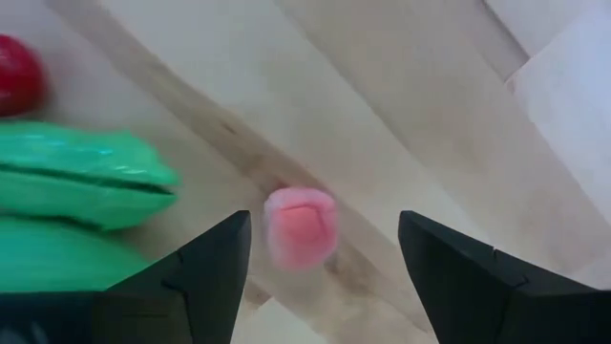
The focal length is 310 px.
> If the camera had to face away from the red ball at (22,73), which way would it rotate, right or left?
right
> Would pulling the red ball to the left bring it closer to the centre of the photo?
no
